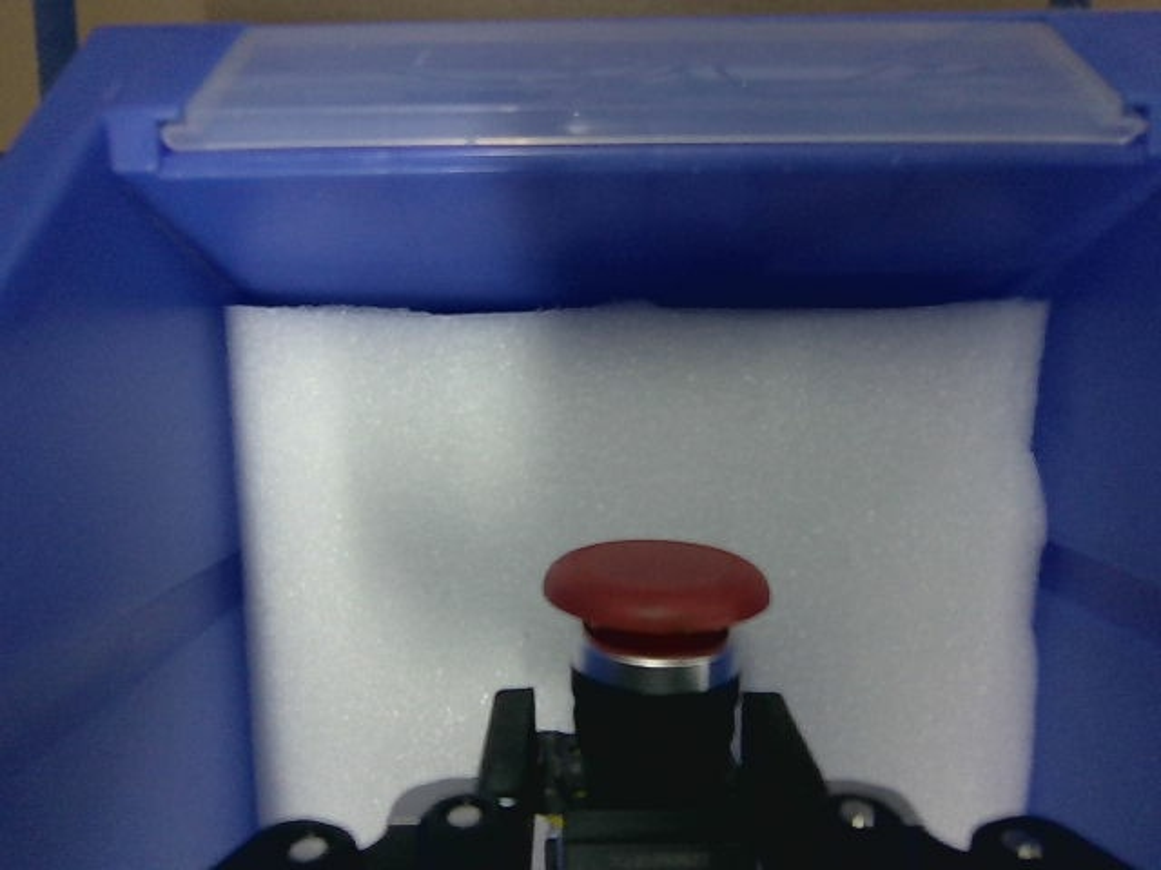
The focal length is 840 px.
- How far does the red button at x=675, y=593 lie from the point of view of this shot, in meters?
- 0.147 meters
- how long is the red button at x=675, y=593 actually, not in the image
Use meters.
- 0.039 meters
